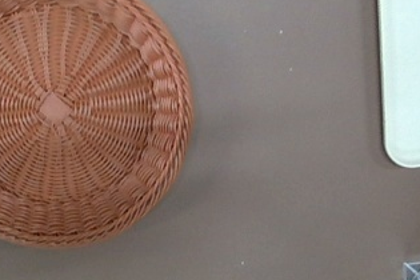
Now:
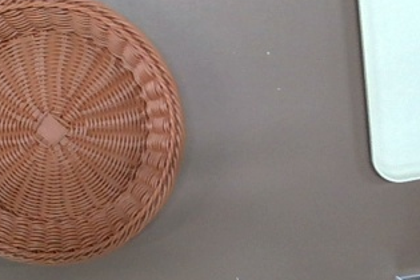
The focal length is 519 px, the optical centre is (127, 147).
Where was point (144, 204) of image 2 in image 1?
[150, 187]
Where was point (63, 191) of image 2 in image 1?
[66, 172]
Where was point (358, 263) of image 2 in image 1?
[365, 249]
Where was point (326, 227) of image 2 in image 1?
[334, 212]
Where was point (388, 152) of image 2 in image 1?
[401, 136]
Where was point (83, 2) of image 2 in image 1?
out of view
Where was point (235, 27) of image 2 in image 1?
[247, 4]
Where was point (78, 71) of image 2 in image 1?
[82, 48]
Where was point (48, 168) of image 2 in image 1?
[51, 148]
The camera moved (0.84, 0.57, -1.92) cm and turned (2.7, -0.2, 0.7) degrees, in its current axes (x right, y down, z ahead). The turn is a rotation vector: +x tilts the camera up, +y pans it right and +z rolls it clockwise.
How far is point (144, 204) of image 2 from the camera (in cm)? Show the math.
Same point in image 1: (150, 187)
Lens distortion: small
With the camera's turn undone = (150, 187) rotated by (-2.7, 0.2, -0.7) degrees = (153, 211)
Parallax in x = 153 − 144 = 9 px, too small to triangulate
Estimated depth ≈ 56.8 cm
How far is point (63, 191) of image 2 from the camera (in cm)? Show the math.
Same point in image 1: (66, 172)
Lens distortion: small
With the camera's turn undone = (66, 172) rotated by (-2.7, 0.2, -0.7) degrees = (68, 197)
Parallax in y = 197 − 191 = 6 px, too small to triangulate
Estimated depth ≈ 60.3 cm
